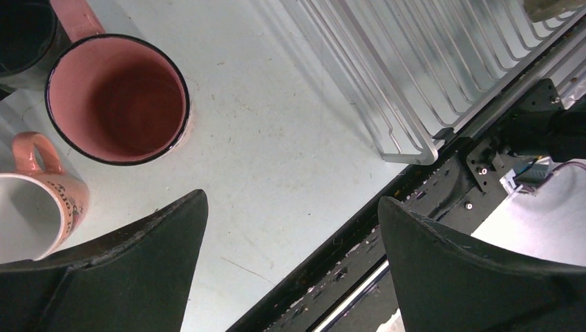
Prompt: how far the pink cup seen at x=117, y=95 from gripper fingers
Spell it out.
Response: two hundred forty-two millimetres

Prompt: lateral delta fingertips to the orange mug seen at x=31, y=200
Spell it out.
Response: left: two hundred forty-one millimetres

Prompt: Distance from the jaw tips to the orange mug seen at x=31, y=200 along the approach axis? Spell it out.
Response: sixty-nine millimetres

